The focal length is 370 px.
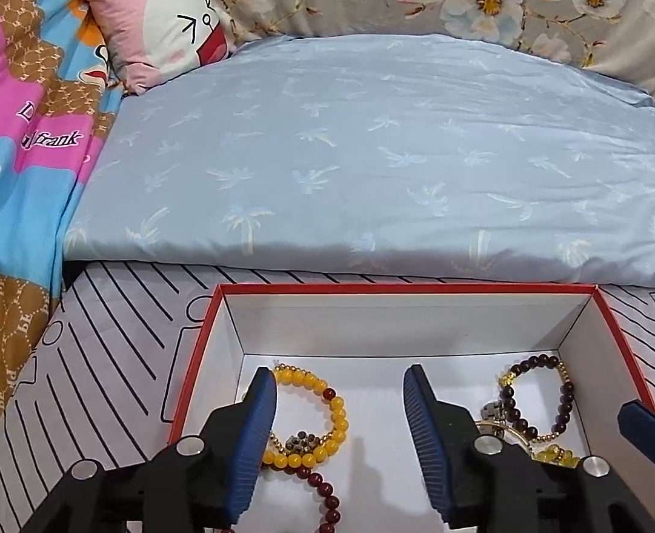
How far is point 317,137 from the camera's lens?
0.399 m

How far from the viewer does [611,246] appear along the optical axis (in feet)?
0.847

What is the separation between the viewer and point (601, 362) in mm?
175

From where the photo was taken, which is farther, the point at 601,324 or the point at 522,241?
the point at 522,241

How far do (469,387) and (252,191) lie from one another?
234 mm

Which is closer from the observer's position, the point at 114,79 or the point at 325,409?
the point at 325,409

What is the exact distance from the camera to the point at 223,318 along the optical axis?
0.201m

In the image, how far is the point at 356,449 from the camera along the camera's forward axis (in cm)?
18.9

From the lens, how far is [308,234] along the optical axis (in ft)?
0.902

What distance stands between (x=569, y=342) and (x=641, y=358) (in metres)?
0.084

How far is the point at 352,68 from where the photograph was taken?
644 millimetres

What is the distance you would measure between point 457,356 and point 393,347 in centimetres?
4.6

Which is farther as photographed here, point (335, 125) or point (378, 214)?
point (335, 125)

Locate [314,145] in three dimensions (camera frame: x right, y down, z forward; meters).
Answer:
(-0.014, -0.129, 0.383)

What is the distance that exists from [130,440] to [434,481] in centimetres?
19.4

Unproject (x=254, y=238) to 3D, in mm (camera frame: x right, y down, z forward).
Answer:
(-55, -21, 274)

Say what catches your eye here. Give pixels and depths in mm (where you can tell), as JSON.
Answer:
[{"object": "light blue quilt", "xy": [397, 156], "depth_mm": 365}, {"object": "red-rimmed white box", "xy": [402, 290], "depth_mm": 195}, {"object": "dark red bead bracelet", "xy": [305, 519]}, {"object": "pink bunny pillow", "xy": [156, 17], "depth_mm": 577}, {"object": "orange bead bracelet", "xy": [336, 433]}]

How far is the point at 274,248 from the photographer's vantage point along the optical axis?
0.270 meters
